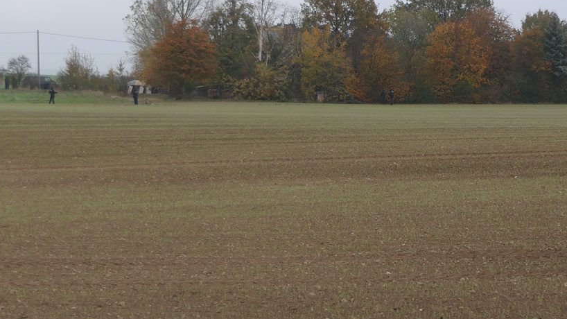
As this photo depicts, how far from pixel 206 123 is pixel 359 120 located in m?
8.66

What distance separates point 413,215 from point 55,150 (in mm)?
15122

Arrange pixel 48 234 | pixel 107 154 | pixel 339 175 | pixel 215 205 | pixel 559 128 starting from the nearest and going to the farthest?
pixel 48 234, pixel 215 205, pixel 339 175, pixel 107 154, pixel 559 128

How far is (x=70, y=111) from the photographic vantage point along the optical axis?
4933 centimetres

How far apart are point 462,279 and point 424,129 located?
80.4ft

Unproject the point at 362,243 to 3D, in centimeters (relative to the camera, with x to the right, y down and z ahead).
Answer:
(125, 131, 1178)

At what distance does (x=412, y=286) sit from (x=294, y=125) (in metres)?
27.2

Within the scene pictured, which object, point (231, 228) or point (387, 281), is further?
point (231, 228)

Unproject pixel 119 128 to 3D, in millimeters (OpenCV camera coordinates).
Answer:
(-6976, -1370, 33547)

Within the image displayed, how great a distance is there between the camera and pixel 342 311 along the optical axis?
8.23 metres

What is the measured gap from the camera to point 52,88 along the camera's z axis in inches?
2565

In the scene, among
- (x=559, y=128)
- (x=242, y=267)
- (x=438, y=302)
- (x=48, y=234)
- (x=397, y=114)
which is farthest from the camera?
(x=397, y=114)

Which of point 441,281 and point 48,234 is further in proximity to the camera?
point 48,234

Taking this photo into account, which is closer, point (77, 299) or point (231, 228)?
point (77, 299)

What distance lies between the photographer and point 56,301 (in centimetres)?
897

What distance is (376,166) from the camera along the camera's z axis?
70.5 feet

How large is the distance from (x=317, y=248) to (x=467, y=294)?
3245 millimetres

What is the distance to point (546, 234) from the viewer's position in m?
12.0

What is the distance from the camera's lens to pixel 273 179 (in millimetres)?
19593

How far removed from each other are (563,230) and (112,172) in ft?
42.4

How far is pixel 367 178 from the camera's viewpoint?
64.2 feet

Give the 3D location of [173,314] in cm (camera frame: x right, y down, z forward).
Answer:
(-114, 163, 832)

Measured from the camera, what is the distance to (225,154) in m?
24.5
